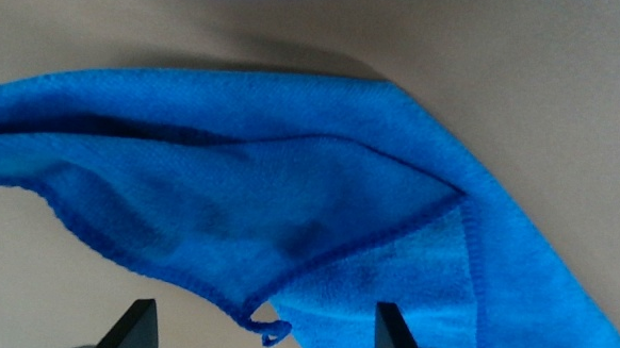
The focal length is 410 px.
The towel seen at column 273, row 205: lateral and vertical shift needed to align the TCP? In metres, please. Number only. Use signs: + is right and down.
(0.003, -0.048)
